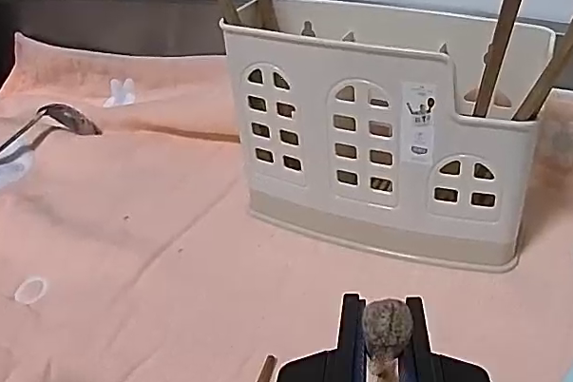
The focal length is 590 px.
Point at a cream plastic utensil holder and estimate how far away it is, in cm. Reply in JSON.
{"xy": [367, 149], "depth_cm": 34.2}
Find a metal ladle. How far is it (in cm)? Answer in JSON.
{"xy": [61, 115], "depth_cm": 47.8}
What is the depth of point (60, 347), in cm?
30.2
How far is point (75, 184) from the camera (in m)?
0.44
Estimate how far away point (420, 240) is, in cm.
36.7
